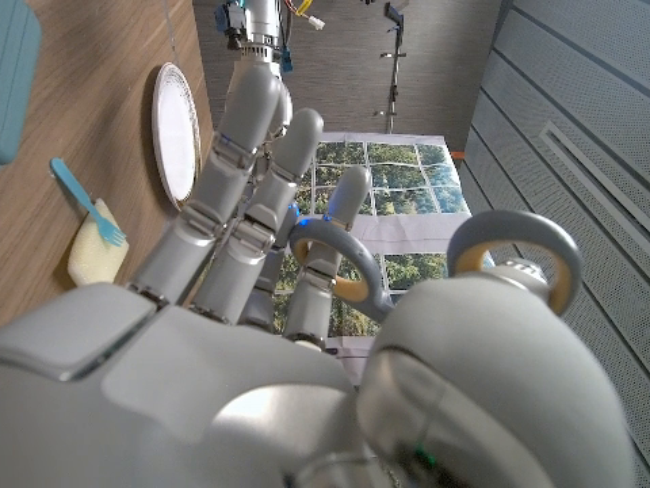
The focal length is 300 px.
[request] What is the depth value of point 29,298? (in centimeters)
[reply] It's roughly 25.0 cm from the lens.
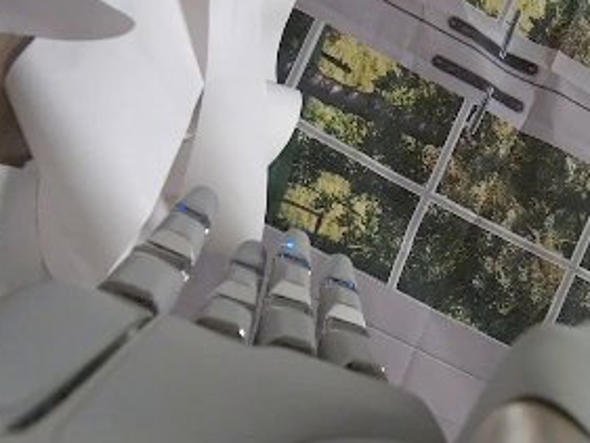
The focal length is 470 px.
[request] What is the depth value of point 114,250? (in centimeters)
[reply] It's roughly 25.0 cm from the lens.
